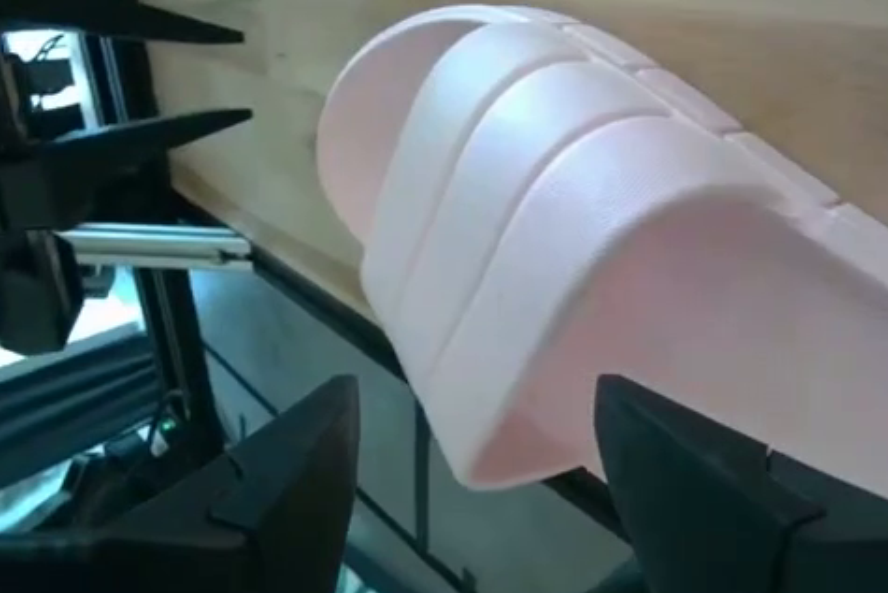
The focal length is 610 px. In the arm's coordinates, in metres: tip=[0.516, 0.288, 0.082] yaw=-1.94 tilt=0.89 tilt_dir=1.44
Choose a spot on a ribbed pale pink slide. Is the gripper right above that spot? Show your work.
Ribbed pale pink slide: pixel (601, 240)
Spot straight below the gripper: (679, 293)
Gap right in the image ≈ -0.002 m
Gap up in the image ≈ 0.023 m
Image right, in the arm's axes = (cos(yaw), sin(yaw)) = (cos(-1.94), sin(-1.94)) = (-0.361, -0.933)
Image up, in the arm's axes = (-sin(yaw), cos(yaw)) = (0.933, -0.361)
Move = gap right × image right + gap up × image up = -0.002 × (-0.361, -0.933) + 0.023 × (0.933, -0.361) = (0.022, -0.006) m
New position = tip + move = (0.516, 0.288) + (0.022, -0.006) = (0.538, 0.282) m
Distance to move = √(0.022² + (-0.006)²) = 0.023 m
Lined up (within 0.02 m)? 0.023 ≥ 0.02, so no
